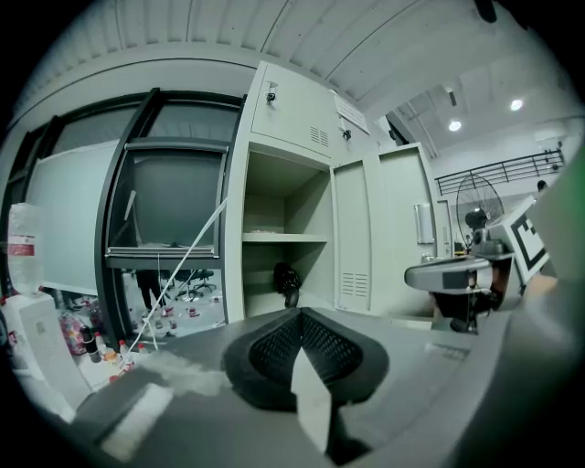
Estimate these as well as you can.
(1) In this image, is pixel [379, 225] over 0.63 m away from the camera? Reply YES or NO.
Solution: NO.
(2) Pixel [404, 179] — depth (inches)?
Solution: 10.4 in.
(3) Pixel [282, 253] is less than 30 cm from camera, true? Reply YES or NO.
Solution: NO.
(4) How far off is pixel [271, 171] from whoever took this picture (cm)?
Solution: 41.3 cm.
